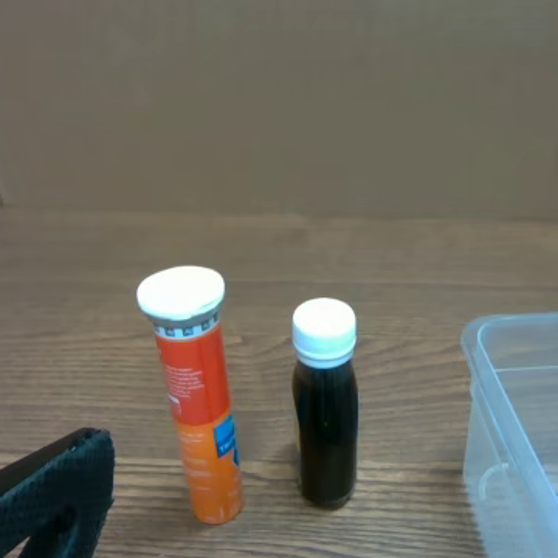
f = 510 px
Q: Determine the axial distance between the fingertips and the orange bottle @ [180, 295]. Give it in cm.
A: Approx. 10.4 centimeters.
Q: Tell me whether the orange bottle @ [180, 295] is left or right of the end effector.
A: I'm going with left.
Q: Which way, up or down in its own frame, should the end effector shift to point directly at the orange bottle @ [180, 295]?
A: It's down in the gripper's frame.
